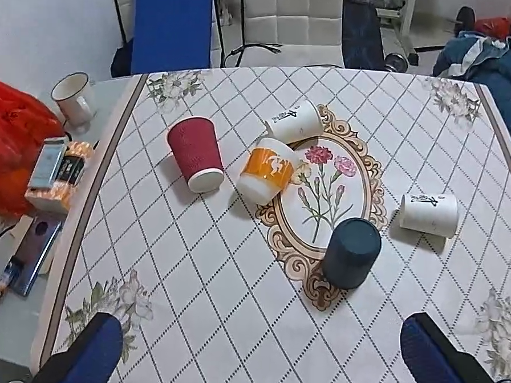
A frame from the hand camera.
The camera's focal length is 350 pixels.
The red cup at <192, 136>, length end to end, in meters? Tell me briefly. Approximately 0.129 metres.
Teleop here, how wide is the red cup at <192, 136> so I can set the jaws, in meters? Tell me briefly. Somewhere near 0.074 metres.
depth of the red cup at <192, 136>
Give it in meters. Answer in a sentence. I'd say 0.563 metres.
